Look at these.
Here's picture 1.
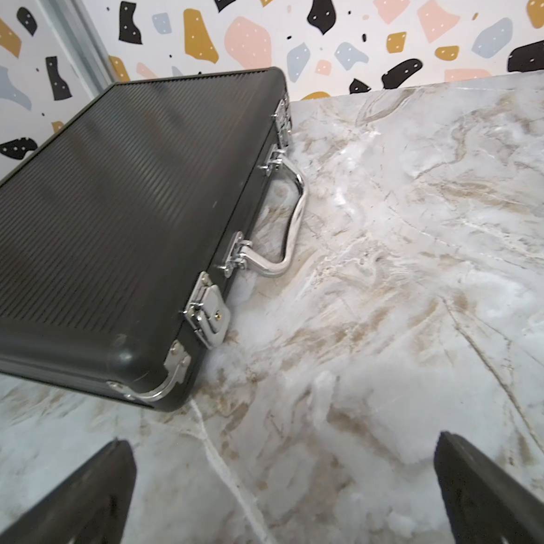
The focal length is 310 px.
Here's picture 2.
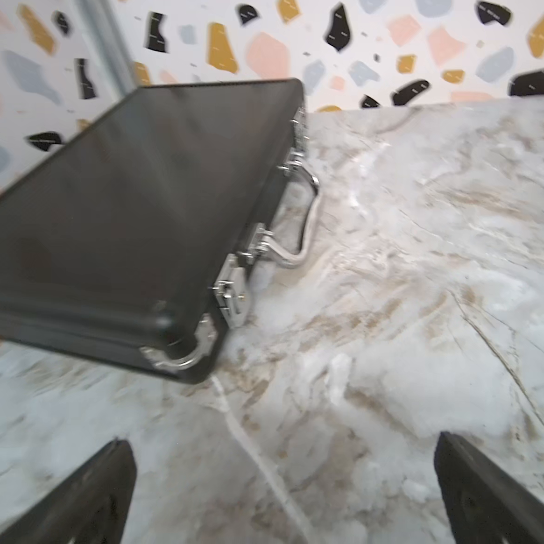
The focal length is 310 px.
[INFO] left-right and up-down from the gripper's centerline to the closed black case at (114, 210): 11.3 cm left; 3.0 cm up
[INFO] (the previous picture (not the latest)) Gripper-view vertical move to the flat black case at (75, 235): Up
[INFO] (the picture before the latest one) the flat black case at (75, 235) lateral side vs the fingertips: Left
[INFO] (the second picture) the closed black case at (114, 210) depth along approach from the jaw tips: 14.2 cm
